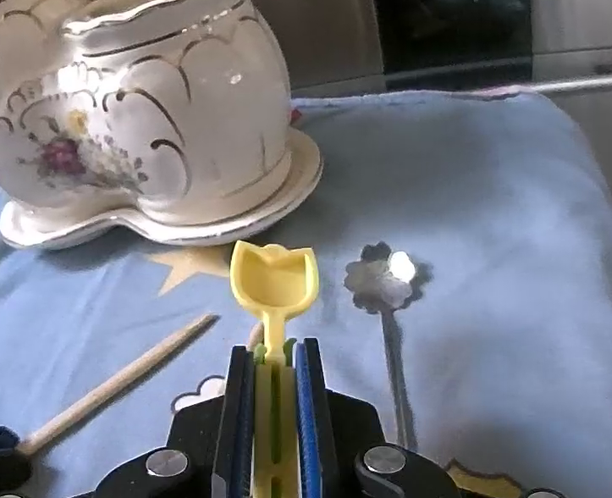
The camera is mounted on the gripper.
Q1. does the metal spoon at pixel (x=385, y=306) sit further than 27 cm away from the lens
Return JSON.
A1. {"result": false}

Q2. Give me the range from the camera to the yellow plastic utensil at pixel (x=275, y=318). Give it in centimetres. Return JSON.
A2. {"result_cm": 13.5}

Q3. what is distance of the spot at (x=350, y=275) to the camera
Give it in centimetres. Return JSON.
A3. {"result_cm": 20.5}

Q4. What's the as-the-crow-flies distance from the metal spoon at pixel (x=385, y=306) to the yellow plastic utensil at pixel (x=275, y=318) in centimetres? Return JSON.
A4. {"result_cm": 7.1}

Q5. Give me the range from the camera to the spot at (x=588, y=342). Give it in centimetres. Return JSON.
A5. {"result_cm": 16.0}

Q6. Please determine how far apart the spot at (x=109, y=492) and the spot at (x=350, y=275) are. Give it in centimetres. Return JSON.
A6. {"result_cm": 14.5}

